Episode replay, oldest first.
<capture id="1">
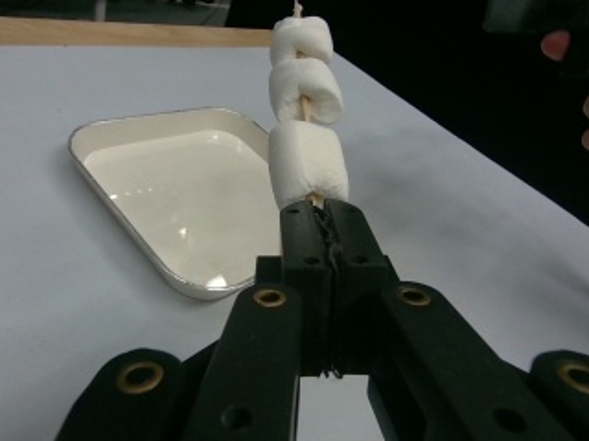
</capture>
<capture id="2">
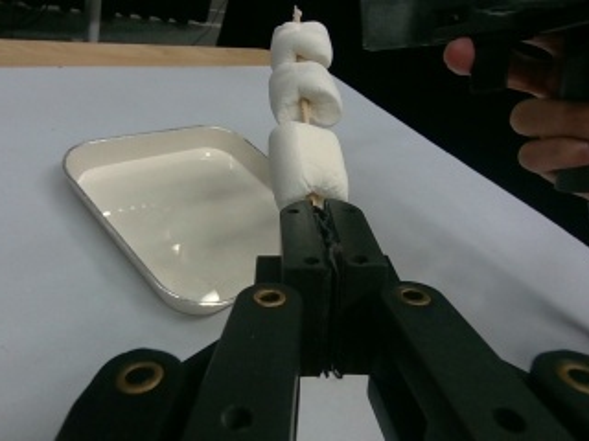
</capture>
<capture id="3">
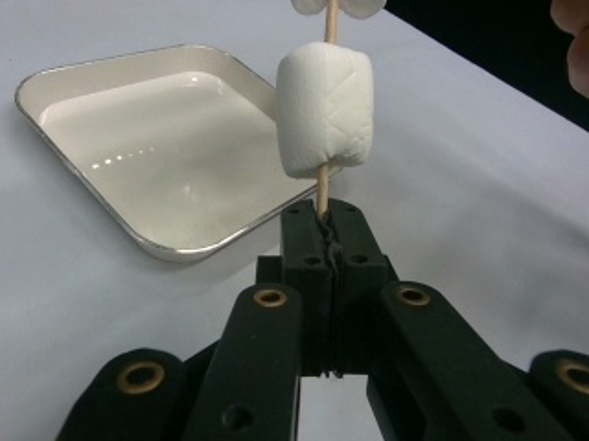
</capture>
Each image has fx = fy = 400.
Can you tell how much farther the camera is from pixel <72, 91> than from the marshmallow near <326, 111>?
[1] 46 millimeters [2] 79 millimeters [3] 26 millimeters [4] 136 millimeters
4
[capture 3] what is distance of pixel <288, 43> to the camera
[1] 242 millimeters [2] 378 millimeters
2
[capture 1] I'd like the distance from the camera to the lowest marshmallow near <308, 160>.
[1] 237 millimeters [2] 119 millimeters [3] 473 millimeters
2
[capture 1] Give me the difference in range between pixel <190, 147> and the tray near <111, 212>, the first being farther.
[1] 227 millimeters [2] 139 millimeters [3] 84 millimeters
3
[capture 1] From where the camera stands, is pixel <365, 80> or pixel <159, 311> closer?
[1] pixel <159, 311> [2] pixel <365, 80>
1
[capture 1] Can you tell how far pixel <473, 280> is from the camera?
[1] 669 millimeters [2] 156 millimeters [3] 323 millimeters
3
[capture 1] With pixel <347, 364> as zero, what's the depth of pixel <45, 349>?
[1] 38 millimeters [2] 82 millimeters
2
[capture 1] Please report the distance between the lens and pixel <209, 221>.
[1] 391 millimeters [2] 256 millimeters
2
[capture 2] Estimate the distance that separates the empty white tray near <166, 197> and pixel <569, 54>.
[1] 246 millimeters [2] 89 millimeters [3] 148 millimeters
1
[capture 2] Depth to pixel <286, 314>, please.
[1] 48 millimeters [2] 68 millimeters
2
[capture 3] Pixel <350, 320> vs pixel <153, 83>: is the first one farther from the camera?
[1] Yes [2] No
2
